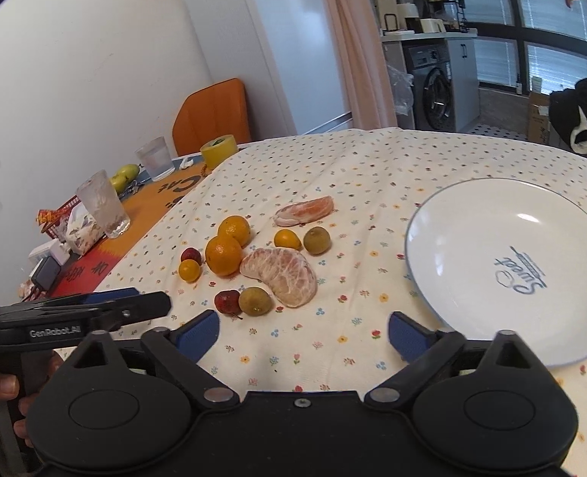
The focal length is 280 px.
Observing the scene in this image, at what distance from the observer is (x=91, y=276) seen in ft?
1.319

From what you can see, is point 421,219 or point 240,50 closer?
point 421,219

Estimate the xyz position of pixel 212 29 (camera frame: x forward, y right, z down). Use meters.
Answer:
(0.965, -0.367, -0.927)

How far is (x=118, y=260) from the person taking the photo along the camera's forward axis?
411 millimetres

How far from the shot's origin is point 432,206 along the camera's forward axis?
0.237m

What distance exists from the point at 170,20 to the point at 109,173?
2.649ft

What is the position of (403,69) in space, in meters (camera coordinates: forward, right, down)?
(1.266, 0.590, -0.930)

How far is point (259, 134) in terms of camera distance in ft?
3.858

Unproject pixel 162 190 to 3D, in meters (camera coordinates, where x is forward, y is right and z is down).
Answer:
(0.605, -0.307, -0.113)

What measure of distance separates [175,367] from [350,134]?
1.729 feet

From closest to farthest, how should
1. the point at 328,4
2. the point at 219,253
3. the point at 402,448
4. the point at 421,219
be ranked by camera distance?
1. the point at 402,448
2. the point at 421,219
3. the point at 219,253
4. the point at 328,4

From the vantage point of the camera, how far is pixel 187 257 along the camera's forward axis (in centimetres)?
31.8

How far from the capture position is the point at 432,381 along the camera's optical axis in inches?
2.38

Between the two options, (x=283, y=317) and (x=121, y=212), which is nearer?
(x=283, y=317)

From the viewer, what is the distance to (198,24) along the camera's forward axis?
3.282 ft

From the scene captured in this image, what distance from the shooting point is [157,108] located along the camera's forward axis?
1.141 m

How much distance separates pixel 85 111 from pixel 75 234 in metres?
0.851

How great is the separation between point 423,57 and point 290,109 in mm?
1049

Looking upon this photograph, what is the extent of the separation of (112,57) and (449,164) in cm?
139.2

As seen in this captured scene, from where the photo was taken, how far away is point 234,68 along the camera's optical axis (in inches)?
41.05

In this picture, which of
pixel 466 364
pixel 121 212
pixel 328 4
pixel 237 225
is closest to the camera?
pixel 466 364

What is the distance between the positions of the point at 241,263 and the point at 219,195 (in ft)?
0.637
